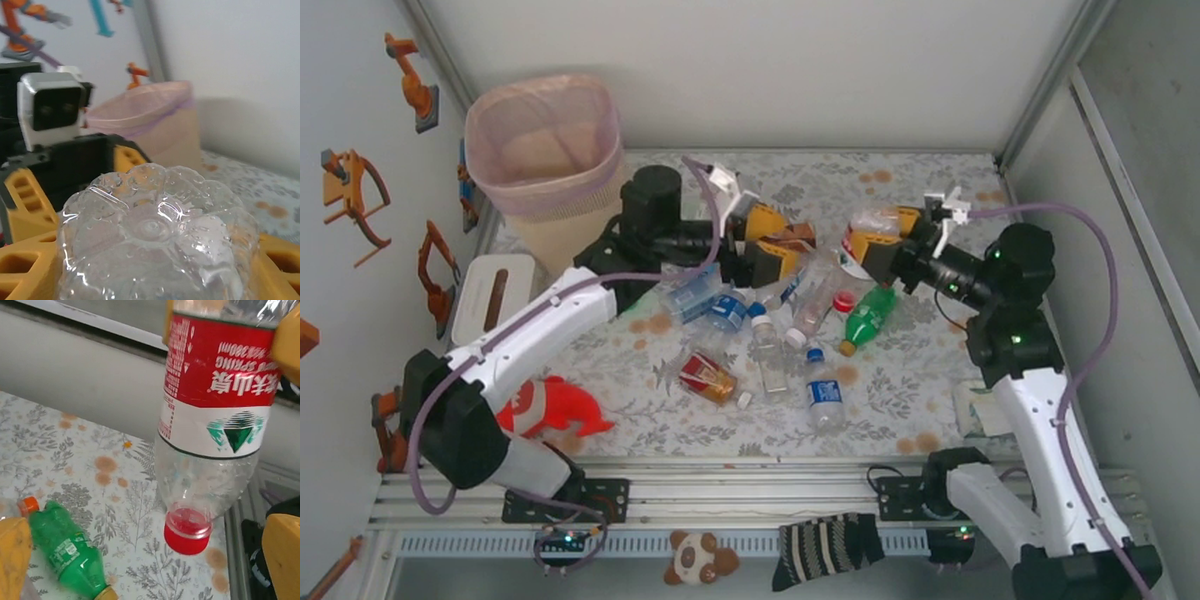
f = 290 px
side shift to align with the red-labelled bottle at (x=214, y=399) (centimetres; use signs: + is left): -3
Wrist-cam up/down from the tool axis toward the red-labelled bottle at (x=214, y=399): up
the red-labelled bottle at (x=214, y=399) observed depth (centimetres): 14
